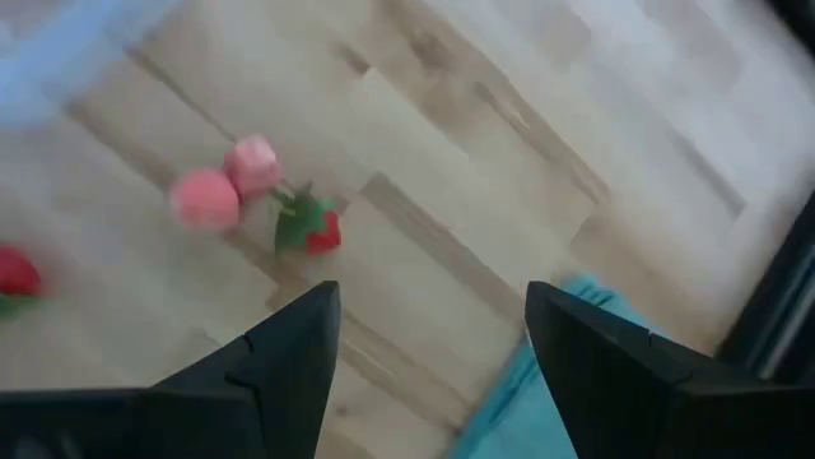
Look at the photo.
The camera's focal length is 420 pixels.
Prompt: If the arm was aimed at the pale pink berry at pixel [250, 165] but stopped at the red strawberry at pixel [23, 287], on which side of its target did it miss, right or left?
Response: left

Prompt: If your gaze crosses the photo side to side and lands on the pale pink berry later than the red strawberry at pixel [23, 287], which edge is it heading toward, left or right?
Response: right

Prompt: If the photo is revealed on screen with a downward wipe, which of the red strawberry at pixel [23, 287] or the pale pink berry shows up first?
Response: the pale pink berry

